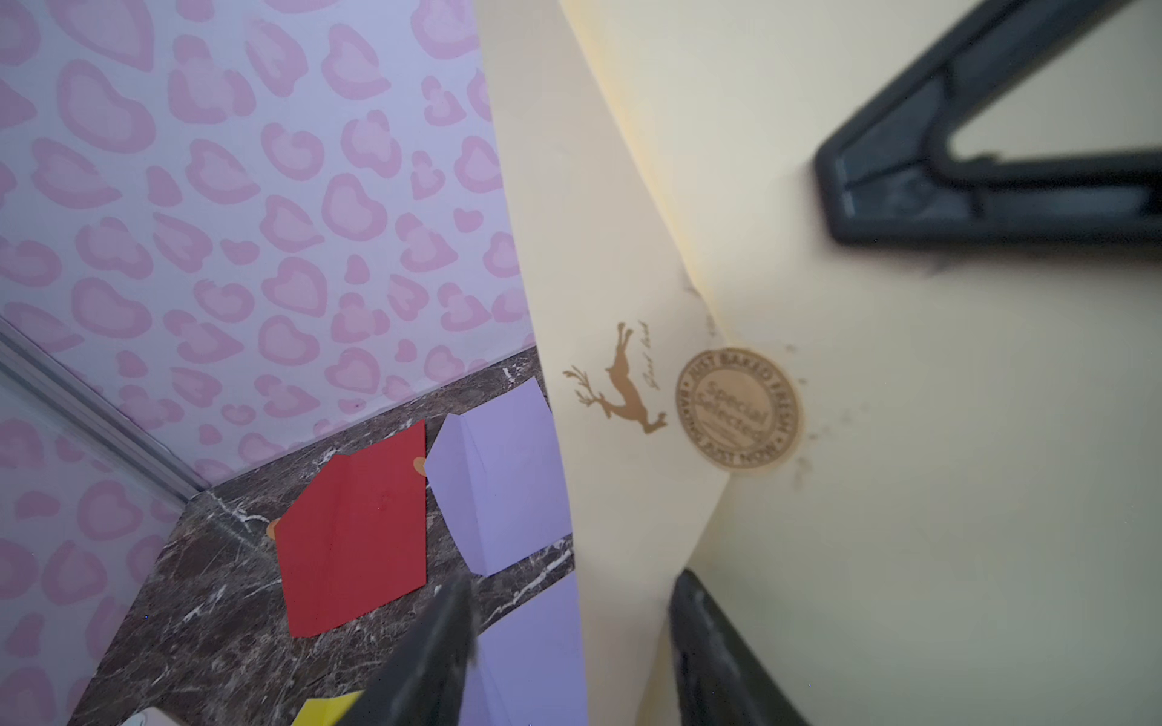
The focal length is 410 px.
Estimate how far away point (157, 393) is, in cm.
53.7
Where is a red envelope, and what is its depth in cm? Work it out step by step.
Location: (353, 527)
Edges: (276, 530), (425, 527)
Span in pixels = √((425 − 276)² + (530 − 527)²) = 149 px
Physical span ≈ 16.3 cm
Depth = focal length × physical span / span in pixels = 410 × 16.3 / 149 = 44.9 cm
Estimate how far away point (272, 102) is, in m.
0.42
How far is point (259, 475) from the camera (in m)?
0.57
